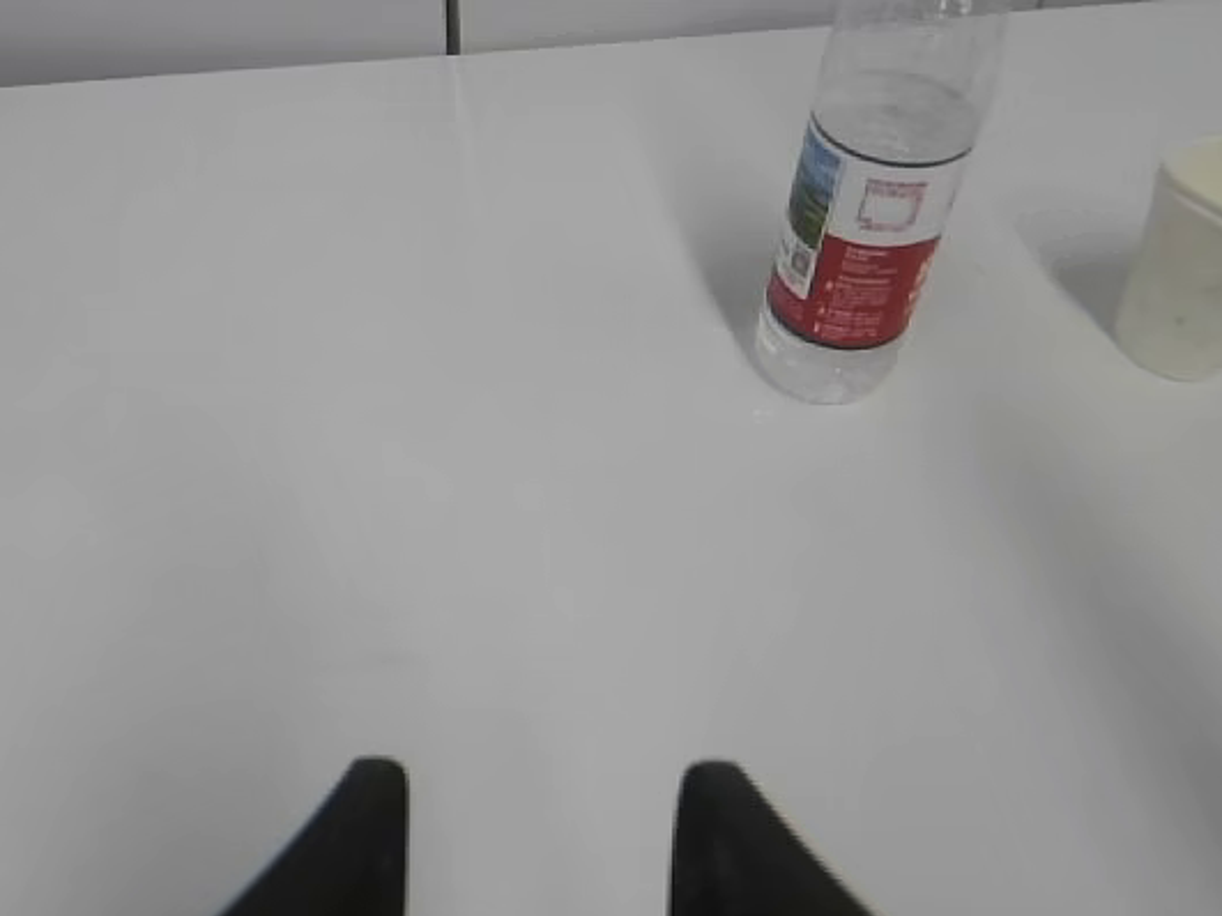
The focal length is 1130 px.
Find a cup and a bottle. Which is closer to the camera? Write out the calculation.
Cup: pixel (1200, 254), depth: about 46.1 cm
Bottle: pixel (861, 219), depth: about 41.7 cm
Compare the depths: 41.7 < 46.1
Closer to the camera: bottle
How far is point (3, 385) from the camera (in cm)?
49.2
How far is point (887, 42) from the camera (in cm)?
38.6
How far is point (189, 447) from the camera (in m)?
0.468
